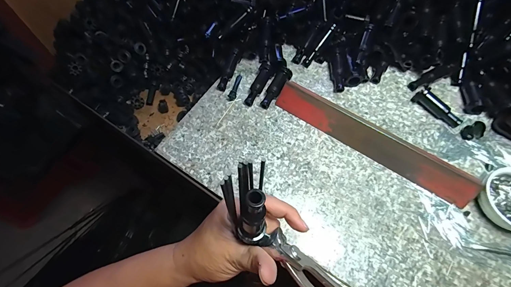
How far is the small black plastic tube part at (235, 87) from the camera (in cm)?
39.9
